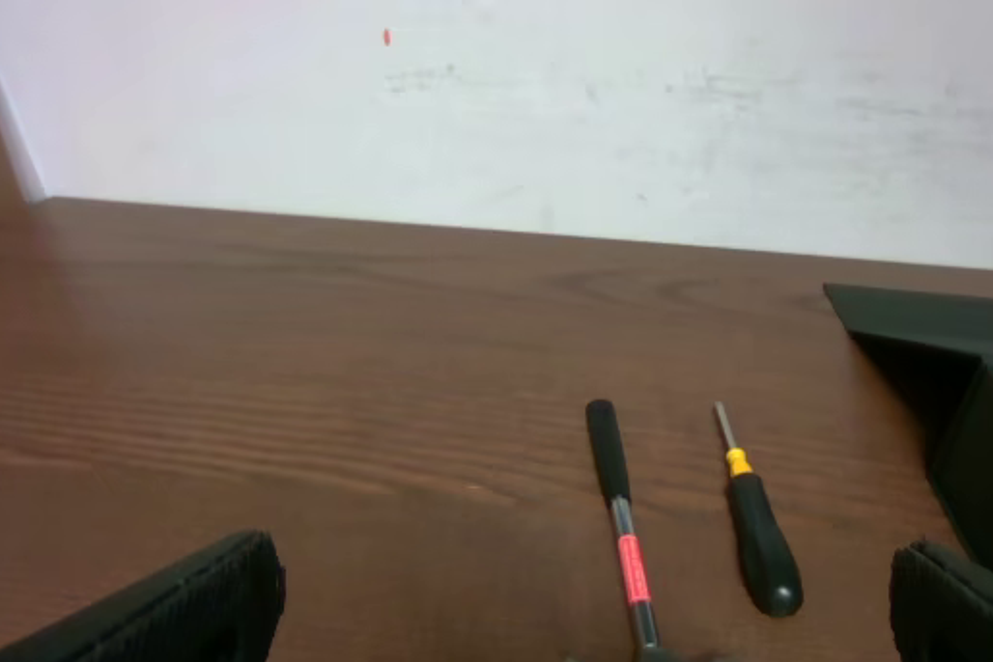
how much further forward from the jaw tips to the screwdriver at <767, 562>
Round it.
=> 0.14 m
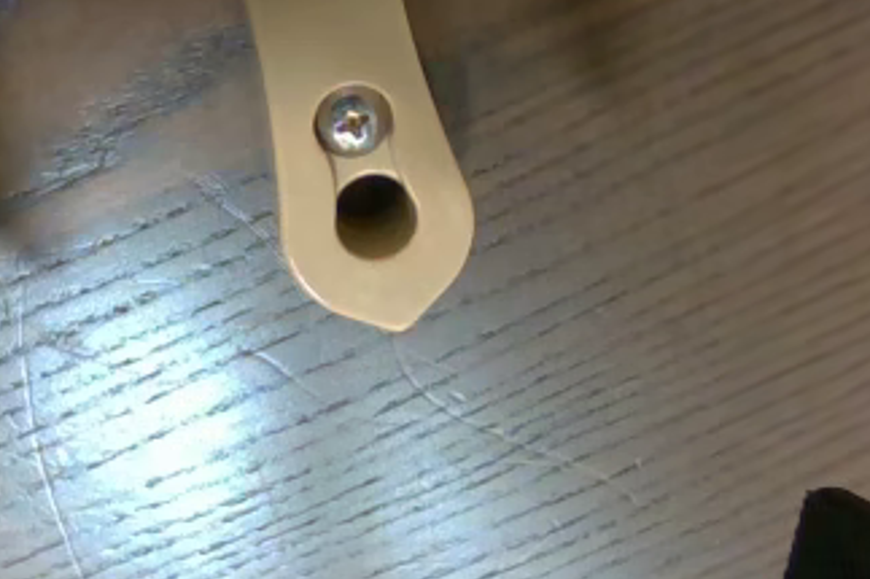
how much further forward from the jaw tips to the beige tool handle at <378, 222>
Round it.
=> 0.03 m
